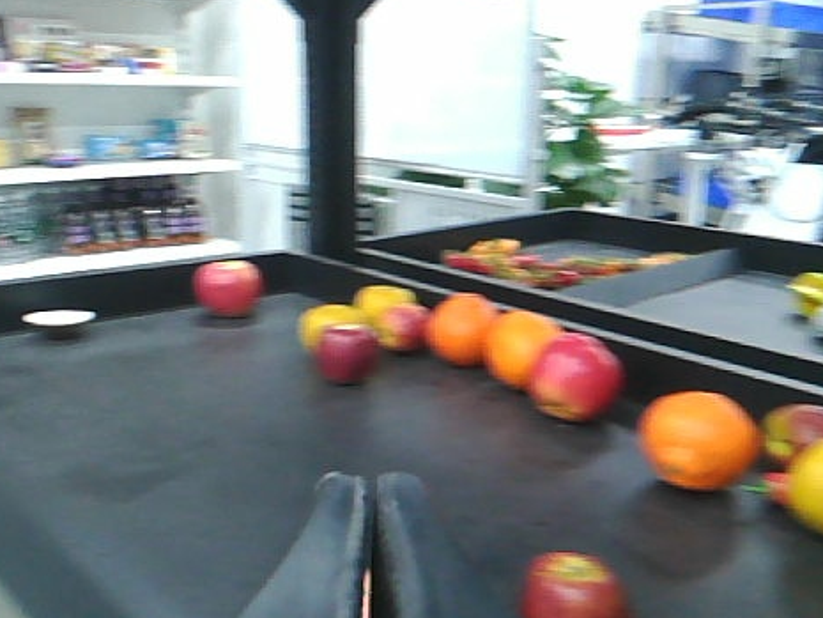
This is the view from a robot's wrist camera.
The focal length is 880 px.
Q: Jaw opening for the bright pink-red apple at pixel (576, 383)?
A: around 91 millimetres
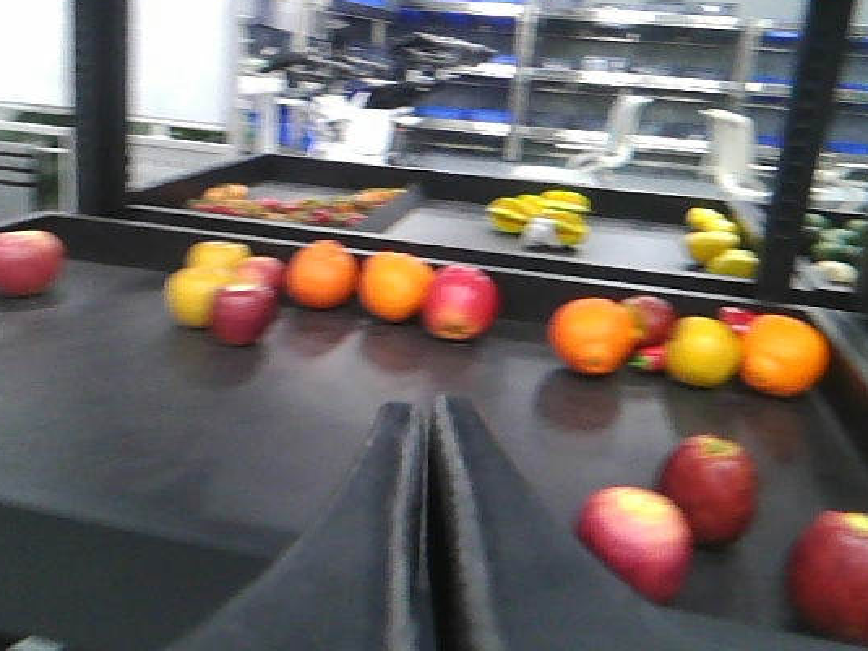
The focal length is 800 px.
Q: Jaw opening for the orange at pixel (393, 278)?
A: around 95 millimetres
